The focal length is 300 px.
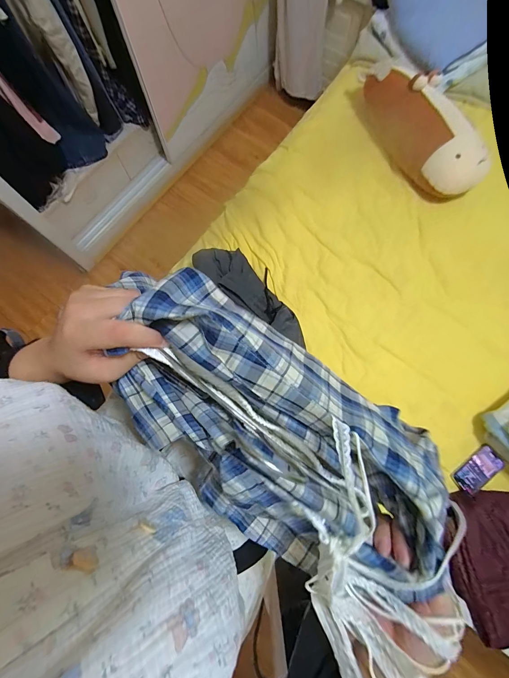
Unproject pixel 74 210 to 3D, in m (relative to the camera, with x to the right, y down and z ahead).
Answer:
(-0.969, -0.691, 1.614)

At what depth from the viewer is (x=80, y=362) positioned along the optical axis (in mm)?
254

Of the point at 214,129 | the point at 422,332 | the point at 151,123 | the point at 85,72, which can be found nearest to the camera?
the point at 422,332

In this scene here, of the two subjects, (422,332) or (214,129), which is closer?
(422,332)

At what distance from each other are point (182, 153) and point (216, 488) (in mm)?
1985

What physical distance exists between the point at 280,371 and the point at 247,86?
7.250ft

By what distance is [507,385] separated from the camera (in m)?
0.871

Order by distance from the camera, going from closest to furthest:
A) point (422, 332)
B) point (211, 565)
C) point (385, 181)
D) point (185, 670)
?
1. point (185, 670)
2. point (211, 565)
3. point (422, 332)
4. point (385, 181)

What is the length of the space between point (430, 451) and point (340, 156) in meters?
1.101

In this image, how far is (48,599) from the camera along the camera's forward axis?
153 millimetres

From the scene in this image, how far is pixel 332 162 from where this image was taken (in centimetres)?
107.2

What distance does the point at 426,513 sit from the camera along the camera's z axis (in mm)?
236

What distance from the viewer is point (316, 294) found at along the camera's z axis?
974 mm

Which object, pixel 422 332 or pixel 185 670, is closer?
pixel 185 670

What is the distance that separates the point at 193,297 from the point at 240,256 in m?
0.774

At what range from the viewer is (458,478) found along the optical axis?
848mm

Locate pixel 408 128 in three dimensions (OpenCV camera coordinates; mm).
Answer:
(521, -713, 1018)

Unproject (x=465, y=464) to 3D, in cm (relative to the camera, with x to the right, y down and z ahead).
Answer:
(60.2, 35.8, 85.7)

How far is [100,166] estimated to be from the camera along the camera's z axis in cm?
155.4

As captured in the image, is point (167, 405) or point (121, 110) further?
point (121, 110)

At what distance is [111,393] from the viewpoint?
45.4cm

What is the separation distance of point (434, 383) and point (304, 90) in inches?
72.13

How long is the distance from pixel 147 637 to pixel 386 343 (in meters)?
0.881
